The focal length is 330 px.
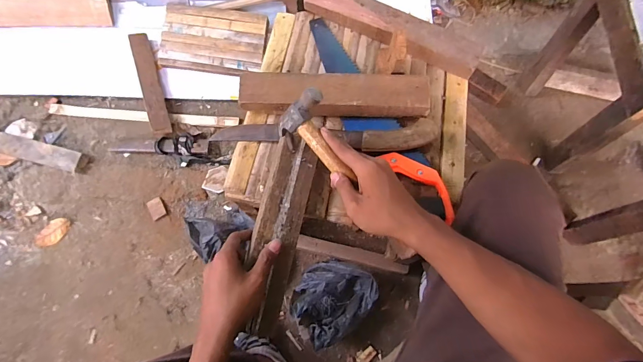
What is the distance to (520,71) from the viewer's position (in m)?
1.13

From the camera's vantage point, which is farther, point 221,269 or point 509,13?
point 509,13

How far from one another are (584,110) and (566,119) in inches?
2.70

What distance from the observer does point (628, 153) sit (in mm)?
1087

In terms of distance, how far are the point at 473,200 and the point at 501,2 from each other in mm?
1100

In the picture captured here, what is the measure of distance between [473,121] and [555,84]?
1.075 ft

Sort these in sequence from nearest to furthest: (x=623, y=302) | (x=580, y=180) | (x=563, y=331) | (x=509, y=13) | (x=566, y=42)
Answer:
(x=563, y=331), (x=623, y=302), (x=566, y=42), (x=580, y=180), (x=509, y=13)

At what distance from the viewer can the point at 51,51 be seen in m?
1.15

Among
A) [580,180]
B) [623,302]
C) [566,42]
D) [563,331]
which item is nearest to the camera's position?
[563,331]

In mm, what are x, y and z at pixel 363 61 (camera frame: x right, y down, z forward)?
(77, -219, 606)

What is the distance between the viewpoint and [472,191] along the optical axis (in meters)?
0.44

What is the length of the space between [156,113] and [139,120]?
0.09 meters

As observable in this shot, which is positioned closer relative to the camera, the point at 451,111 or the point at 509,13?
the point at 451,111

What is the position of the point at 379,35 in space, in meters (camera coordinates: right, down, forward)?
(0.106, -0.266, 0.606)

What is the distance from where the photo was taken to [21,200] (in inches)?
39.73

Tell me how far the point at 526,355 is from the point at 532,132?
3.071 ft

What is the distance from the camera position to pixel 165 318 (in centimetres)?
87.2

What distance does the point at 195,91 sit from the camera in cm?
106.3

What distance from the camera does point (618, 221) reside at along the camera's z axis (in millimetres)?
812

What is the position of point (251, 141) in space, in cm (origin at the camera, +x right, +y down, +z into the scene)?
(-11.7, -6.6, 55.2)

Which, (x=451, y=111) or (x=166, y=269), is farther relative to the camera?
(x=166, y=269)

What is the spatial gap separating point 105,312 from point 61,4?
1.03 metres

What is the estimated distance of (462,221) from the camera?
44.8cm
